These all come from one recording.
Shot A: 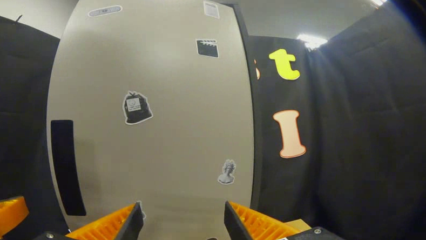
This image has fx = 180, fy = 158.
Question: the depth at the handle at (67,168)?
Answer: approx. 146 mm

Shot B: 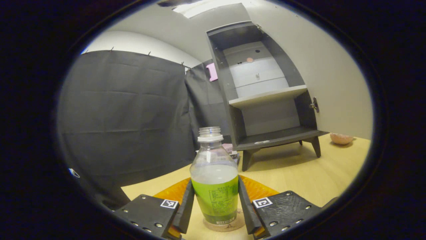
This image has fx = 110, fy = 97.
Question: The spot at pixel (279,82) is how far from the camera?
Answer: approx. 523 mm

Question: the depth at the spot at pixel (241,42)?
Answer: approx. 537 mm

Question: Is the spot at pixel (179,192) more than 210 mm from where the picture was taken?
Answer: no

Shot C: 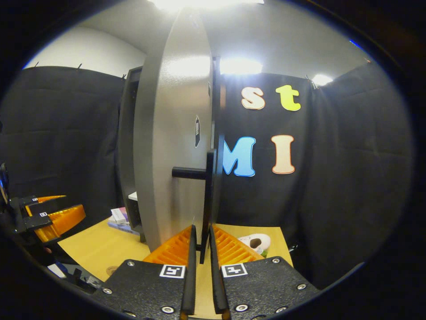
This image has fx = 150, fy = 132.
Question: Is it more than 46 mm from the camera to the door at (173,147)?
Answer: yes

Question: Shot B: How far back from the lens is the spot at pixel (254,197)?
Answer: approx. 75 mm

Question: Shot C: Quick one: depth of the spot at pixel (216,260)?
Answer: approx. 68 mm

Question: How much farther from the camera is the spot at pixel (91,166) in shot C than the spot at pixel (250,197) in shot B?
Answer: 666 mm

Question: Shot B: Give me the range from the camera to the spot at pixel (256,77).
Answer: approx. 586 mm

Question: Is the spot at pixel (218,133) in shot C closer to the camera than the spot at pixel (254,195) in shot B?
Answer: no

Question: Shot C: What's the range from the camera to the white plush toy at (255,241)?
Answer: approx. 496 mm

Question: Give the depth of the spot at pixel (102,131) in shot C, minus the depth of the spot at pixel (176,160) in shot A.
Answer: 579 mm

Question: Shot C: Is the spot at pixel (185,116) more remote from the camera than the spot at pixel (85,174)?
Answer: no

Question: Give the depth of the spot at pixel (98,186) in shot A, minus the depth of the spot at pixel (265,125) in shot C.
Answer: -747 mm

